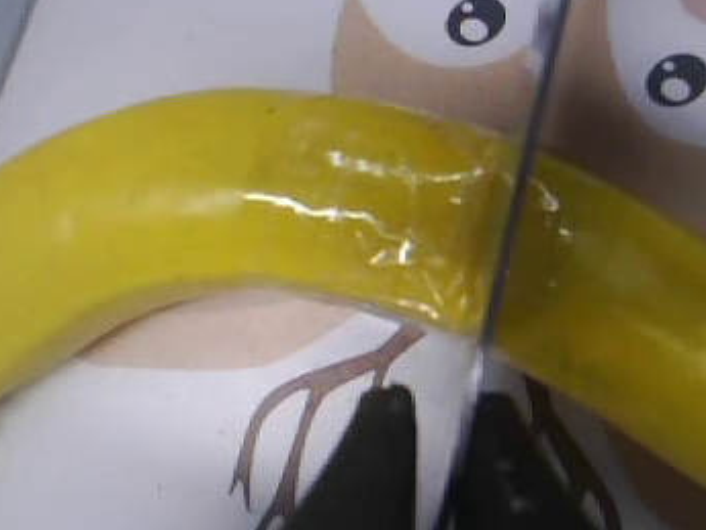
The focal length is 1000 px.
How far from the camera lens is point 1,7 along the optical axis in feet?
0.624

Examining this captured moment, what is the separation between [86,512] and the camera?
0.613 feet

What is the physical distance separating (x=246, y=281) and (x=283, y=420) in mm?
41

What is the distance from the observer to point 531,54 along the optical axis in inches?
6.96

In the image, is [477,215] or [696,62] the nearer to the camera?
[477,215]

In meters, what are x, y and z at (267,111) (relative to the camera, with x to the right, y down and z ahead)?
(-0.013, -0.023, 0.151)

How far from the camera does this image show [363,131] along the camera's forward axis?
0.147m

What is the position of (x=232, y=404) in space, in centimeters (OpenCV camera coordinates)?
(-2.1, 2.5, 18.3)

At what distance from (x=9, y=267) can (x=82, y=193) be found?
1.6cm

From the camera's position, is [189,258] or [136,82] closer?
[189,258]

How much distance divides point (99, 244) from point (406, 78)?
63 mm

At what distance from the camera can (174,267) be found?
0.149 m

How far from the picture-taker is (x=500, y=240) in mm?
143

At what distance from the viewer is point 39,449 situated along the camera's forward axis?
188 mm

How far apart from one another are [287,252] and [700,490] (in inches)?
3.21

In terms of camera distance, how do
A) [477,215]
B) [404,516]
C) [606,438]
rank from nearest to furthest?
[404,516], [477,215], [606,438]

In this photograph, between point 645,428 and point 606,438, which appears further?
point 606,438

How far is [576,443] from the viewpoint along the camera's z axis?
0.560ft

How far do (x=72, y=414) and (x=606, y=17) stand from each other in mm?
120

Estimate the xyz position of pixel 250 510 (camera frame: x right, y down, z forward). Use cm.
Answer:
(-1.8, 4.3, 18.3)

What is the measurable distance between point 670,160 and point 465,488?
97 mm

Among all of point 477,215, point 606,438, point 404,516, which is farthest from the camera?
point 606,438

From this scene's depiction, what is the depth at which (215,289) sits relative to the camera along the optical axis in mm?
153
